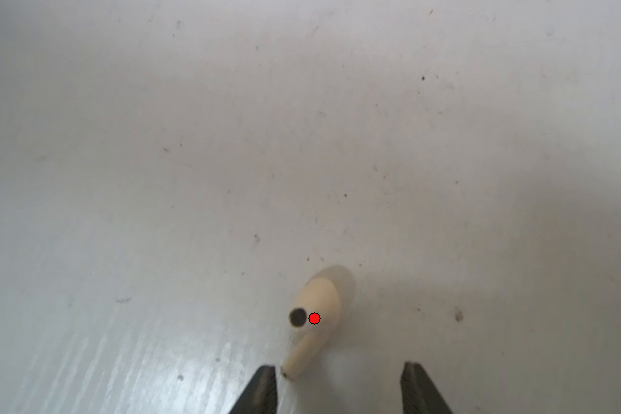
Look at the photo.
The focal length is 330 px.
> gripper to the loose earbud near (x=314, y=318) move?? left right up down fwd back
left by 0.7 cm, then up by 0.5 cm, then forward by 1.9 cm
